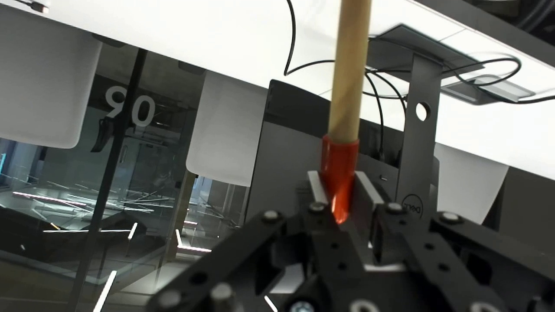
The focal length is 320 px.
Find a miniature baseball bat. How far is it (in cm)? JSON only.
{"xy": [347, 99], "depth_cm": 15.2}
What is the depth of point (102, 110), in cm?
446.3
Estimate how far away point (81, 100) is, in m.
1.269
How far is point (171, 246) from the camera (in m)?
5.186
